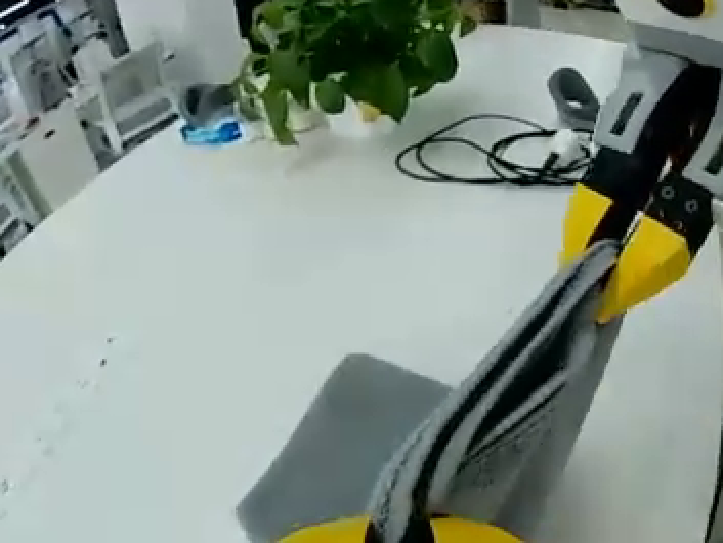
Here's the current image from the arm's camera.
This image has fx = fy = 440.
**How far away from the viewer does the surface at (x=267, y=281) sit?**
Depth: 479 mm.

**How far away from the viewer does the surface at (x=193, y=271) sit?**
Depth: 520 mm.

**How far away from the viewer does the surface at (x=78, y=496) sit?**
Depth: 306 mm.

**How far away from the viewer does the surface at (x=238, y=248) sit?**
Depth: 536 mm.

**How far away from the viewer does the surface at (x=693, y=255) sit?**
Depth: 132 mm.

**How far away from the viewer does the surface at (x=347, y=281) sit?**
Depth: 455 mm.

